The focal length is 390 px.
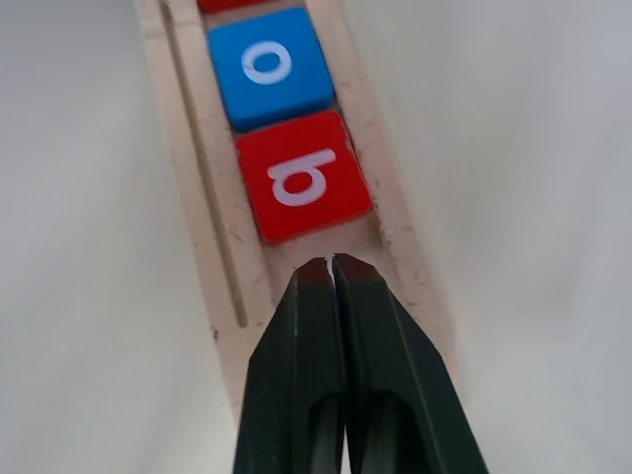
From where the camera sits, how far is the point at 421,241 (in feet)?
0.376

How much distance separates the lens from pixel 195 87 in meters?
0.123

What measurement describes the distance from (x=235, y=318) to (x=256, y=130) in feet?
0.184

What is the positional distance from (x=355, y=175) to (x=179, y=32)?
0.078 metres

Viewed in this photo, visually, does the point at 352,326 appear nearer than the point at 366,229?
Yes

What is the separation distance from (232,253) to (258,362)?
0.181 ft

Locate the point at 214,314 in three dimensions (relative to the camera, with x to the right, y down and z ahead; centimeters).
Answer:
(-2.7, 2.2, 10.8)

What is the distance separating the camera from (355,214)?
0.106 meters

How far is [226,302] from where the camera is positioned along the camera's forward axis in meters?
0.109

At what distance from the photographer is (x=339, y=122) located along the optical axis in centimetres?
11.4

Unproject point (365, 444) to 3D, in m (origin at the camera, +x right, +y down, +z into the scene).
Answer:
(0.009, 0.034, 0.063)

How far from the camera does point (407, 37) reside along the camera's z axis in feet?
0.443

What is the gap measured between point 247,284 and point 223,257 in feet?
0.035

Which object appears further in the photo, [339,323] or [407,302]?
[407,302]

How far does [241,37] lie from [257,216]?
0.195ft

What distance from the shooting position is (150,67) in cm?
12.7

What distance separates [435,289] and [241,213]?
5.9 cm

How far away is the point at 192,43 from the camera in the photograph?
0.414 feet

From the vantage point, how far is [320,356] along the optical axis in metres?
0.061

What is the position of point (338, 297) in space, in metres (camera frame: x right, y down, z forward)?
(0.005, 0.012, 0.078)

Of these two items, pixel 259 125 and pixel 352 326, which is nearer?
pixel 352 326
